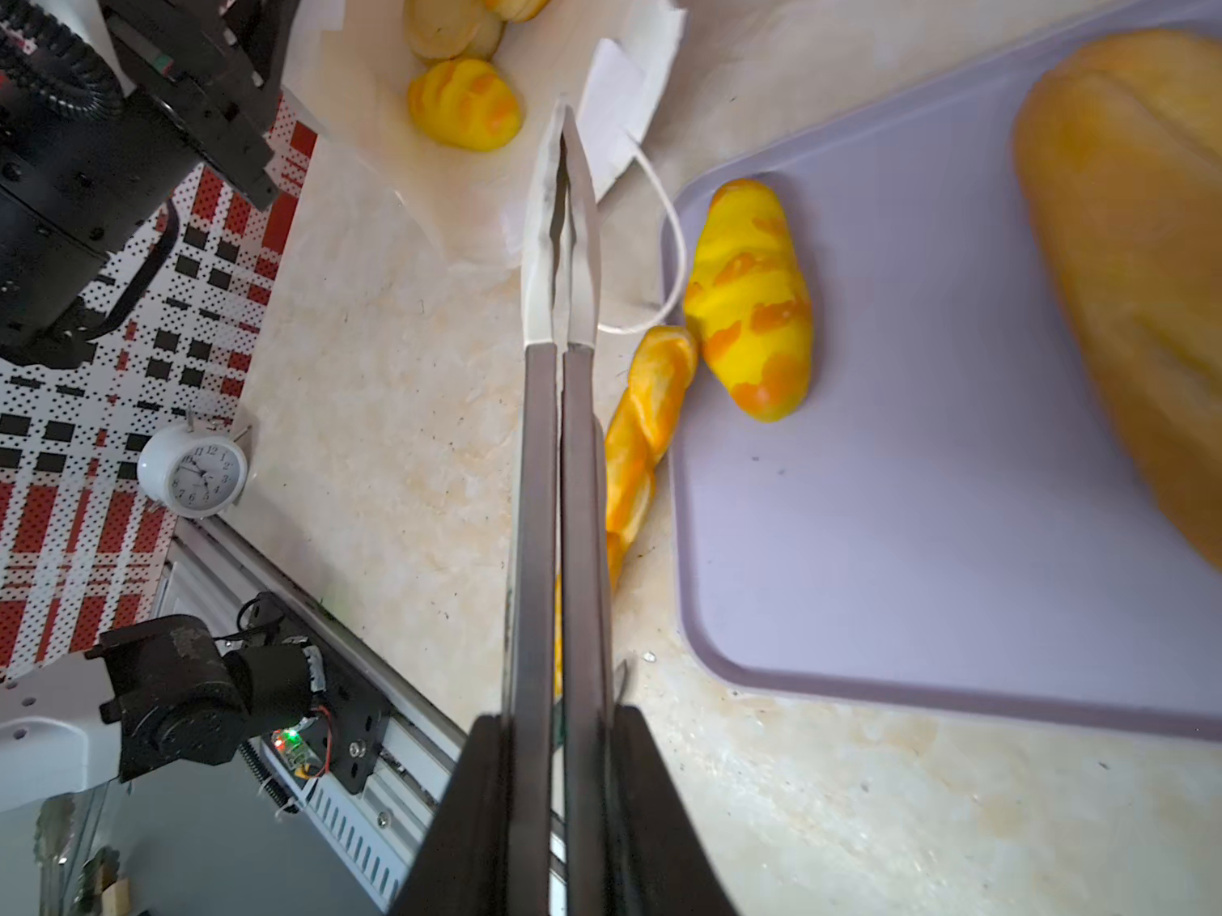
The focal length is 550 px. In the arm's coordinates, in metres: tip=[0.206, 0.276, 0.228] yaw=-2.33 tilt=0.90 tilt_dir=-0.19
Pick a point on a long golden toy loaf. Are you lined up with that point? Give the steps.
Long golden toy loaf: at (1190, 303)
Where the gripper would land if lowered straight down: (786, 646)
Offset right in the image ~ 0.144 m
Offset up in the image ~ 0.107 m
Image right, in the arm's axes = (cos(yaw), sin(yaw)) = (cos(-2.33), sin(-2.33)) = (-0.688, -0.725)
Image up, in the arm's axes = (-sin(yaw), cos(yaw)) = (0.725, -0.688)
Move = offset right * image right + offset up * image up = 0.144 * (-0.688, -0.725) + 0.107 * (0.725, -0.688) = (-0.021, -0.178) m
Goal = tip + move = (0.206, 0.276) + (-0.021, -0.178) = (0.185, 0.098) m
Distance to move = sqrt((-0.021)**2 + (-0.178)**2) = 0.179 m
Lined up (within 0.02 m)? 0.179 >= 0.02, so no
